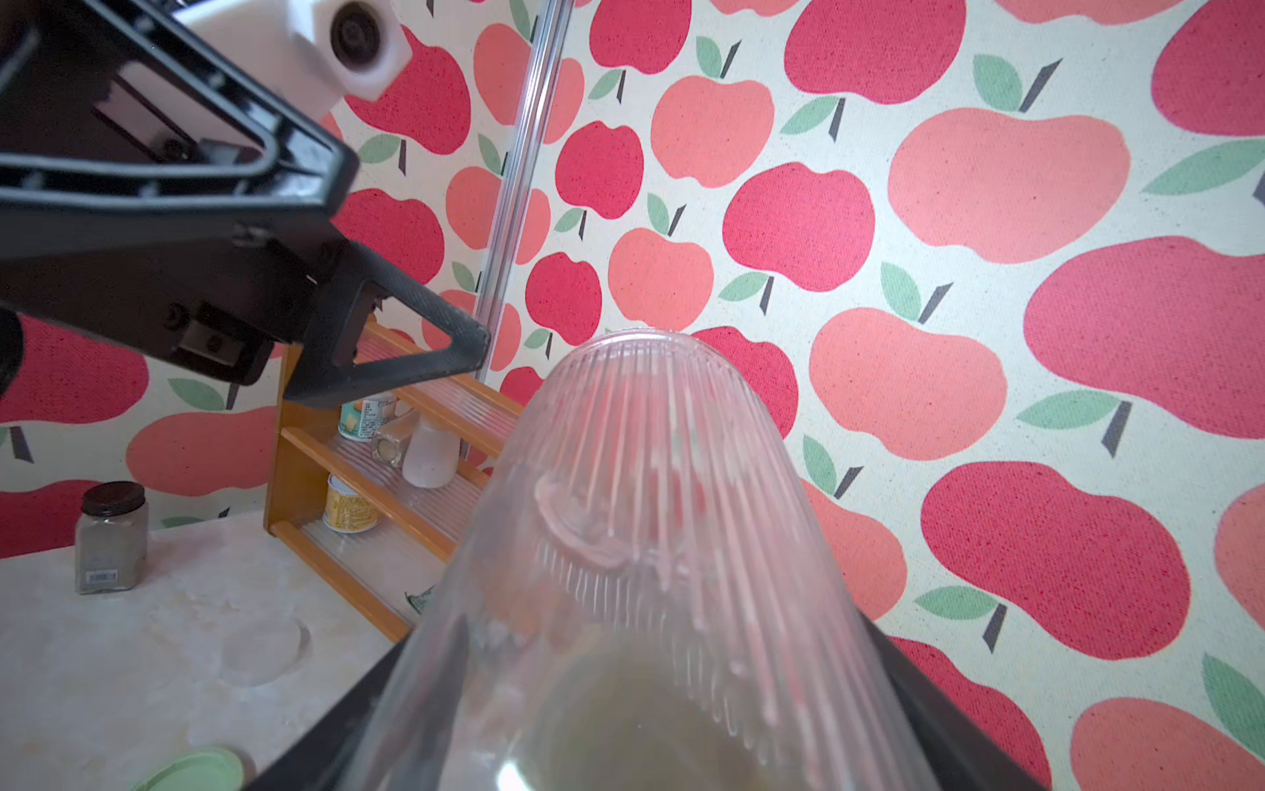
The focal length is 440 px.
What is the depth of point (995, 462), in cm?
44.2
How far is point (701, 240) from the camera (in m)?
0.627
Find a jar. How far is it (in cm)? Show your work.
Location: (112, 528)
Edges: (112, 482), (112, 590)
Size in the image = 590 − 482 = 108 px
Actual size ≈ 11.1 cm
Distance = focal length × actual size / size in the image = 440 × 11.1 / 108 = 45.2 cm
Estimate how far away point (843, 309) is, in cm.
52.2
